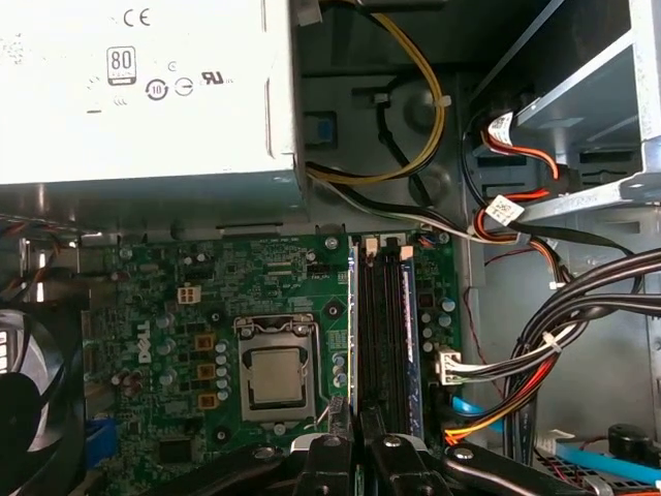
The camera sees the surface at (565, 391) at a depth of 286 millimeters.
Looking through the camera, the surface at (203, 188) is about 146 millimeters away.
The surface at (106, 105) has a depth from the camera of 123 millimeters.
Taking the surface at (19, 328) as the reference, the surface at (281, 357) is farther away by 75 millimeters.
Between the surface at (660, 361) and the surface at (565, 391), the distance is 69 millimeters.
